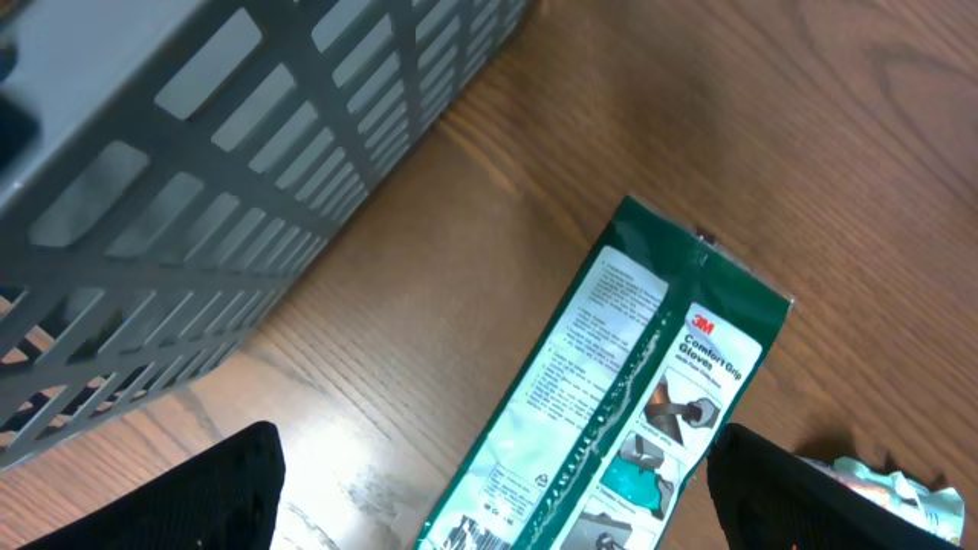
Along the tool axis, the grey basket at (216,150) sits beyond the tool tip by 5.4 cm.
On the wrist cam picture, the grey basket is away from where the fingers aim, vertically, by 4.6 cm up.
To bring the tool in line with the grey basket, nudge it left.
